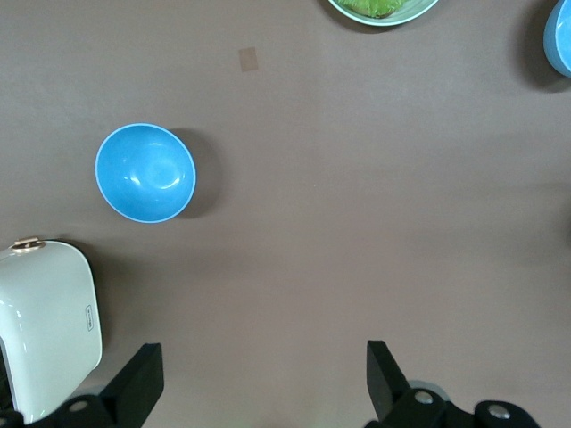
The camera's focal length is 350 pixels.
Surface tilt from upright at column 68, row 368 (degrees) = 3 degrees
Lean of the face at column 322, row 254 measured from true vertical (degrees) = 90 degrees
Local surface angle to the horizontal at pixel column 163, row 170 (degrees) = 5 degrees
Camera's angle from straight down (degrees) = 13 degrees
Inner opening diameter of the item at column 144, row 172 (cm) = 12.5 cm
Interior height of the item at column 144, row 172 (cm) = 4.8 cm
